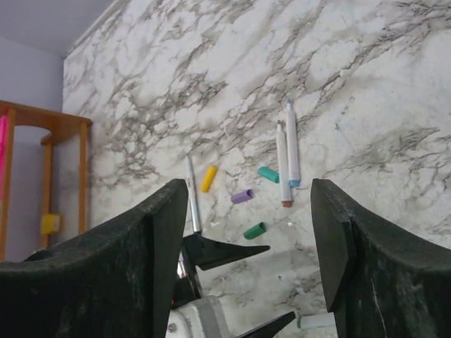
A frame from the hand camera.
Input: Hey, quick one: is the grey pen near column 189, row 165 or the white pen near column 290, row 126 closer to the gripper's fingertips?
Output: white pen
Input: the move from the grey pen near column 189, row 165 to the purple cap near column 244, row 196 in camera left/right, up/down, forward/back? In centimetres, please. Count right and down and forward as positive.
Output: 9.2, 3.5, -8.6
